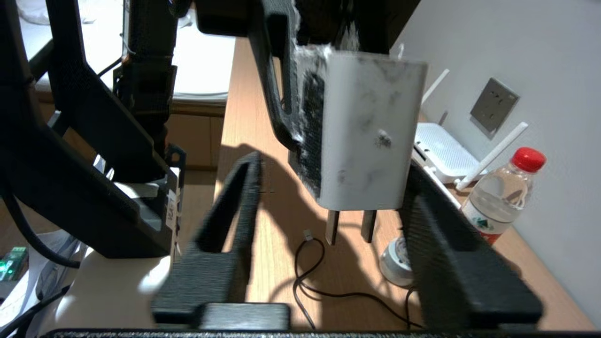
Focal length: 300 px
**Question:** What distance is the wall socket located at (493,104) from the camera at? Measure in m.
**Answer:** About 0.684 metres.

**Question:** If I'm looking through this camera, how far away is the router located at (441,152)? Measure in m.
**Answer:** About 0.692 metres.

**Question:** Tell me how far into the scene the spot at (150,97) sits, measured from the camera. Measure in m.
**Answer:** About 0.512 metres.

